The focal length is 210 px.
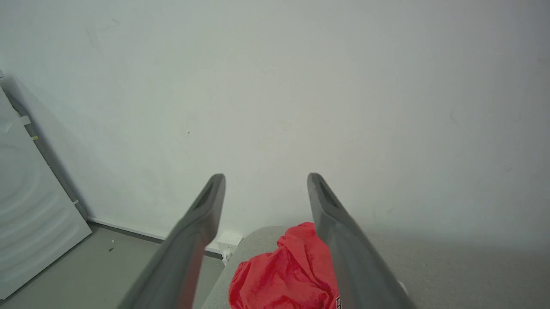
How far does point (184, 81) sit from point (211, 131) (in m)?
0.14

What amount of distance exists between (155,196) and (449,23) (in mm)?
1003

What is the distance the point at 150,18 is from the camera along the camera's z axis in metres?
0.49

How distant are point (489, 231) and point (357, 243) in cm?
62.4

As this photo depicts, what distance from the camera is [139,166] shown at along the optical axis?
0.79m

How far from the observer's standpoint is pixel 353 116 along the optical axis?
0.45 metres

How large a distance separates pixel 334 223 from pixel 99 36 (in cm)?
81.2

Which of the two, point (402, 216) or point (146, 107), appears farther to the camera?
point (146, 107)

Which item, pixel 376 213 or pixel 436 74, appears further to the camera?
pixel 376 213

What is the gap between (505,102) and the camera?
34.1 centimetres

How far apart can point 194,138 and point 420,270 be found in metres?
0.62

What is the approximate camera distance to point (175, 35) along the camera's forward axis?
49.3 centimetres

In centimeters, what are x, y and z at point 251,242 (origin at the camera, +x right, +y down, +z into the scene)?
(-5.5, 19.0, 50.5)

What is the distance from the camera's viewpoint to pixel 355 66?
0.40 meters

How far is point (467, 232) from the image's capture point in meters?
0.48

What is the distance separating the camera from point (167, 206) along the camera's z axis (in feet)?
2.83

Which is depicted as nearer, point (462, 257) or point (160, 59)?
point (462, 257)

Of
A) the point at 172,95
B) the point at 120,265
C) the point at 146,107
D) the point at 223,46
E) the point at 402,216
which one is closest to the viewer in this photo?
the point at 223,46

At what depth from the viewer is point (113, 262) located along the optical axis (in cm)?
95.2

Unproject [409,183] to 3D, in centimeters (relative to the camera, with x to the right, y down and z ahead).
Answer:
(30.6, 4.5, 47.2)

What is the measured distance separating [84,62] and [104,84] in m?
0.09

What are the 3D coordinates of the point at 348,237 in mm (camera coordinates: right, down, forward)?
(24, 24, 67)

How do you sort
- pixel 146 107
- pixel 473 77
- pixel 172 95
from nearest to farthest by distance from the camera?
pixel 473 77 → pixel 172 95 → pixel 146 107
